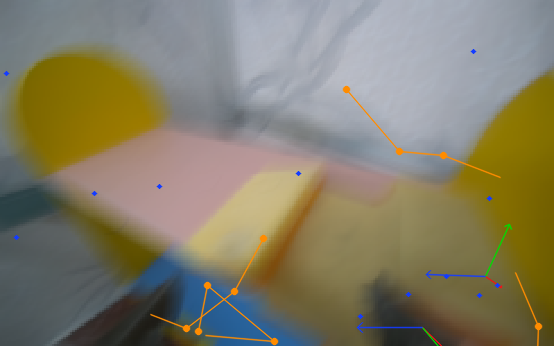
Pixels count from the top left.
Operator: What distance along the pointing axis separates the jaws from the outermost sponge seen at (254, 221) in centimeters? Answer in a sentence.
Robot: I'd say 5.8 centimeters.
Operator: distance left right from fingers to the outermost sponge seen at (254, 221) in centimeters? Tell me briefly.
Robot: Around 1.0 centimeters left.
